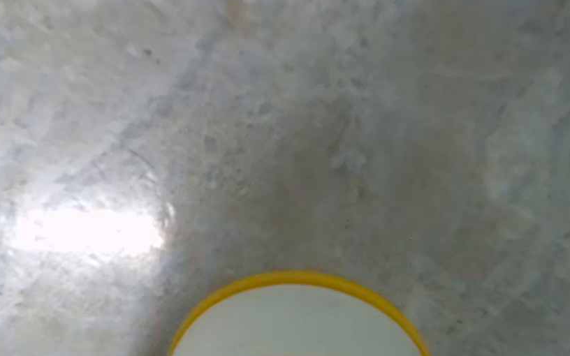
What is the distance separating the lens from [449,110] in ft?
0.258

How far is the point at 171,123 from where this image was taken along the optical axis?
0.082 m

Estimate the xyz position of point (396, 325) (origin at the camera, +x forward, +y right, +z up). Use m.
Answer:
(0.088, 0.021, -0.026)

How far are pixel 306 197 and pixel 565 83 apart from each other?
0.045 meters

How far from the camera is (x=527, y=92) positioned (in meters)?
0.077

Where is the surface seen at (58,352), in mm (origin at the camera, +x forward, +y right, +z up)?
(98, -49, -35)

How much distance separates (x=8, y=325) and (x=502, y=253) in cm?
10.0

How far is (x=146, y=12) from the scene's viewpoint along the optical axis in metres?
0.076

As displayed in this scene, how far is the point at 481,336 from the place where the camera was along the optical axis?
9.1 centimetres

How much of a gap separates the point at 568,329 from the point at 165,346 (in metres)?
0.079

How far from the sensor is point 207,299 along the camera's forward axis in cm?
9.0

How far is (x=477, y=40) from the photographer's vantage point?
75 mm

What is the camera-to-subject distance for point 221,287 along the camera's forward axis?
9.1cm

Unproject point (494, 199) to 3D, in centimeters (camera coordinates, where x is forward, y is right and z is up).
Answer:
(8.3, 3.6, -0.4)

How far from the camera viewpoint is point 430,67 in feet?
0.252

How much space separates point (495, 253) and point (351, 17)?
4.7 cm

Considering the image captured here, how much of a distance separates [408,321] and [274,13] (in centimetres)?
5.8

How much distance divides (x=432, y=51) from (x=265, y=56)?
0.087 ft
